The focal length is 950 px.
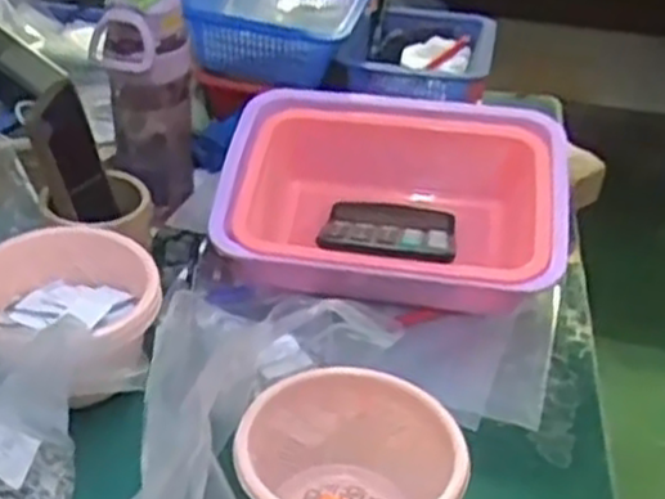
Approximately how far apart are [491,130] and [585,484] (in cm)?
37.2

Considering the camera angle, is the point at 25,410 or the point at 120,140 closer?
the point at 25,410

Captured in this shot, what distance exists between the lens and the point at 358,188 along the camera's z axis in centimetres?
101.5

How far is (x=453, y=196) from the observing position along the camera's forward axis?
1.01 metres

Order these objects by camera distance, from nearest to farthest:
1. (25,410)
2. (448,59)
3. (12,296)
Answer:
(25,410) → (12,296) → (448,59)

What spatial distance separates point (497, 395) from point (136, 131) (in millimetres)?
441

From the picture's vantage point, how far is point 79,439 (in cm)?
71.8

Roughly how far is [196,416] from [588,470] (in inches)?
13.18

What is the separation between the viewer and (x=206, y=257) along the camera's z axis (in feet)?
3.03

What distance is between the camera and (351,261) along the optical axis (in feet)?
2.75

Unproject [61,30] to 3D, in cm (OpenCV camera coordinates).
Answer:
(-34.4, -27.8, 120.3)

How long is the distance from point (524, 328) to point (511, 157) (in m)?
0.18

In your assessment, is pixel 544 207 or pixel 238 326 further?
pixel 544 207

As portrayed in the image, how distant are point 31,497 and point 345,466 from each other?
23.7 centimetres

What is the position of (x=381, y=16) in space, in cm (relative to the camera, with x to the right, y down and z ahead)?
(6.1, -29.8, 126.1)

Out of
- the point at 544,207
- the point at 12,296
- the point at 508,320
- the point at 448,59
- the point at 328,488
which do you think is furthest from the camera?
the point at 448,59

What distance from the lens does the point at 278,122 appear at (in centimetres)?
95.7

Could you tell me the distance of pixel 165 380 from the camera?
63.3 centimetres

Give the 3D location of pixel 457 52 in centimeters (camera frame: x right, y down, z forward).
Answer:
(15.3, -24.3, 122.7)

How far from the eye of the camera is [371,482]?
72.0cm

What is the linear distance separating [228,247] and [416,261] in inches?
6.51

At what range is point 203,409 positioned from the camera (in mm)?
635

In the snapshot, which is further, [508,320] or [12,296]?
[508,320]
